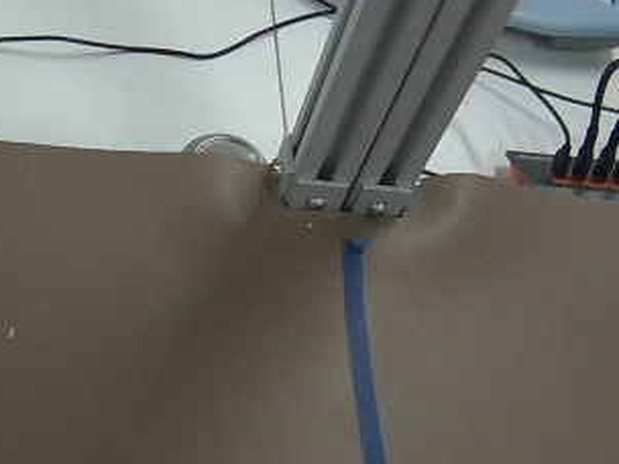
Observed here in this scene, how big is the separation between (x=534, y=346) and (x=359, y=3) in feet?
0.647

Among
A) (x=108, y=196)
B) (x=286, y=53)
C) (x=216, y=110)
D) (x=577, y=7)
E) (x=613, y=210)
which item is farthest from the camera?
(x=577, y=7)

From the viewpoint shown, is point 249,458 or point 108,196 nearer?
point 249,458

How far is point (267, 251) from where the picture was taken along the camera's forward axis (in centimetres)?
46.9

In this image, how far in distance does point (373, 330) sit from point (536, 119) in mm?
341

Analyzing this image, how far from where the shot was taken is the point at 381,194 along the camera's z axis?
48.2cm

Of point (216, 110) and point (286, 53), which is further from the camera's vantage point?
point (286, 53)

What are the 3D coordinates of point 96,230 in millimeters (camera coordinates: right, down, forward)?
(-103, -1, 450)

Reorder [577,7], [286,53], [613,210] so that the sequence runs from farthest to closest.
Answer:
[577,7], [286,53], [613,210]

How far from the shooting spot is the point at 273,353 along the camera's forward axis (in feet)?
1.436

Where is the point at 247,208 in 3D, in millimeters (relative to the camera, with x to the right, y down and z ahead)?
(-32, -12, 481)

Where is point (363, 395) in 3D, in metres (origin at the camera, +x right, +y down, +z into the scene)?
(0.024, 0.075, 0.437)

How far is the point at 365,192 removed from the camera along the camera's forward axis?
0.478 m

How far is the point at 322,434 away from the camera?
0.420 meters

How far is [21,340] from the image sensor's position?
406 millimetres

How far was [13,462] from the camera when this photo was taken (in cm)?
37.5

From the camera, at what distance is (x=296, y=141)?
1.554 feet

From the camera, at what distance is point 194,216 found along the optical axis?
0.470 m

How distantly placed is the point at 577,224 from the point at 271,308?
0.189m

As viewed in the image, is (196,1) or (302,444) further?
(196,1)

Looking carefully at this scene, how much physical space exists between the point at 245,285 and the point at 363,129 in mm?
93

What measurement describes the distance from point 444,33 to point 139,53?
33.4 centimetres

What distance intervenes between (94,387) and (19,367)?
1.33 inches
